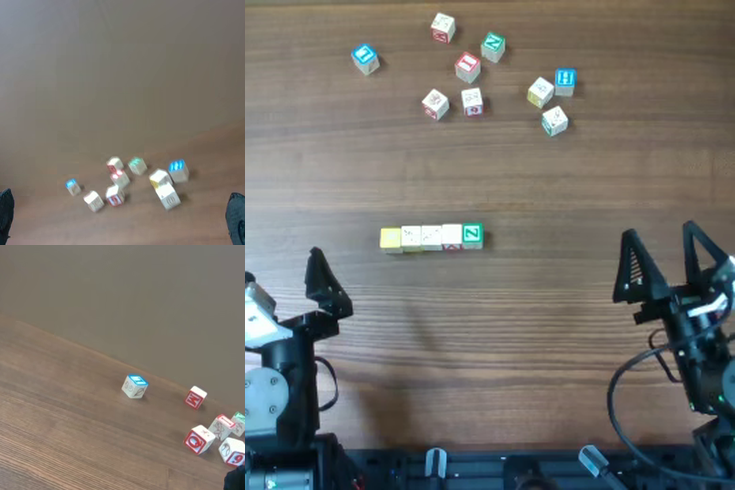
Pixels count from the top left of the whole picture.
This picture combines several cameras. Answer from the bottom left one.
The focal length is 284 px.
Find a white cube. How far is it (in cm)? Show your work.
Location: (235, 452)
Opposite edges: (224, 461), (243, 442)
Apparent span = √((243 − 224)² + (461 − 442)²) = 27 px
Physical span ≈ 4.3 cm
Depth = focal length × physical span / apparent span = 284 × 4.3 / 27 = 45.2 cm
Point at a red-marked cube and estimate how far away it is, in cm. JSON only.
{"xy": [195, 398], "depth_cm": 55.1}
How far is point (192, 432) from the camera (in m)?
0.43
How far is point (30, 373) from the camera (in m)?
0.47
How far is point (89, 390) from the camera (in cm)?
48.4
